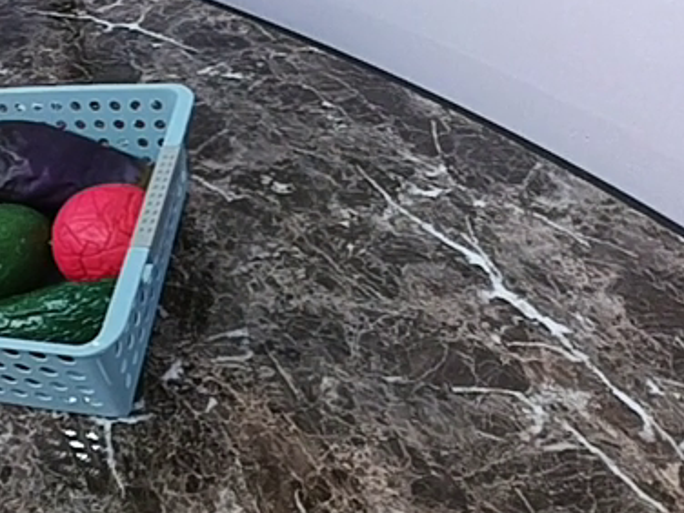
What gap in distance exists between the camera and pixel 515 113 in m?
0.516

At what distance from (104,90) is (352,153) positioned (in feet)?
0.626

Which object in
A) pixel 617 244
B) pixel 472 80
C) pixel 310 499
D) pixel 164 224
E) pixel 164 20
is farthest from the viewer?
pixel 164 20

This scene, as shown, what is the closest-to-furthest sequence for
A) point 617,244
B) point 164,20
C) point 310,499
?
point 310,499 → point 617,244 → point 164,20

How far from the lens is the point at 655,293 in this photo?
0.397m

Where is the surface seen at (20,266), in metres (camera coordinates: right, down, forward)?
(-0.186, 0.007, 0.330)

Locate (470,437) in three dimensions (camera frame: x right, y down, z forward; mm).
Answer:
(71, 98, 326)

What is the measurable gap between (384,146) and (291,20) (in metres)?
0.232

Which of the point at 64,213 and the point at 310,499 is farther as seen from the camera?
the point at 64,213

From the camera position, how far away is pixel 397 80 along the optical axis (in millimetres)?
550

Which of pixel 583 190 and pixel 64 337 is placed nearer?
pixel 64 337

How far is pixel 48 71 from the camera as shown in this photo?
0.548 meters

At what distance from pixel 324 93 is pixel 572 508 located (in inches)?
15.03

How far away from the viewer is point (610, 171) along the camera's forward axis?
485 mm

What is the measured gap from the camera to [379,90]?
53.6 cm

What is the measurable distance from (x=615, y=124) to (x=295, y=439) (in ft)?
1.126

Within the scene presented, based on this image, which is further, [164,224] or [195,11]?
[195,11]

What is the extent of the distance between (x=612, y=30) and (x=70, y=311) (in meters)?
0.413

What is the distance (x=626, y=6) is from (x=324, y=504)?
1.259ft

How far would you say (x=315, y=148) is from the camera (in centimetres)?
47.7

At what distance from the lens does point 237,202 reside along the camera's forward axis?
434 mm

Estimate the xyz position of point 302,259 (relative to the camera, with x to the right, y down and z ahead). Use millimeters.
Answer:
(-25, 2, 403)

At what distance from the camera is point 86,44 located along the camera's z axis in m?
0.581
